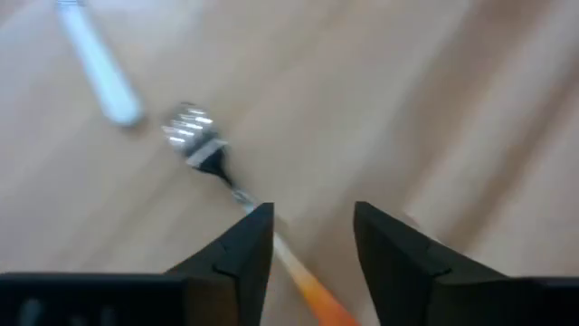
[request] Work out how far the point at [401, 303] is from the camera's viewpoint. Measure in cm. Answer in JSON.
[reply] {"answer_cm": 7.1}
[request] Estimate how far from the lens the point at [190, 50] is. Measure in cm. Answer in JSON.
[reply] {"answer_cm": 18.1}
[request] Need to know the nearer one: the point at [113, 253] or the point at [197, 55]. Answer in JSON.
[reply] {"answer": "point at [113, 253]"}
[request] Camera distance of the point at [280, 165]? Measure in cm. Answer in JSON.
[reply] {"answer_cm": 16.9}
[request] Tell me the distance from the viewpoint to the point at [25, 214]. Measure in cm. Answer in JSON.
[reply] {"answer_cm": 15.9}
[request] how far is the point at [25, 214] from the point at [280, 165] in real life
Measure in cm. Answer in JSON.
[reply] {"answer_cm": 14.3}
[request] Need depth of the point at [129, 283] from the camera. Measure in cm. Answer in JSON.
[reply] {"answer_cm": 3.4}
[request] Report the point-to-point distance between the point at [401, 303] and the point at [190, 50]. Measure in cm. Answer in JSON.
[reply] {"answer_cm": 17.7}
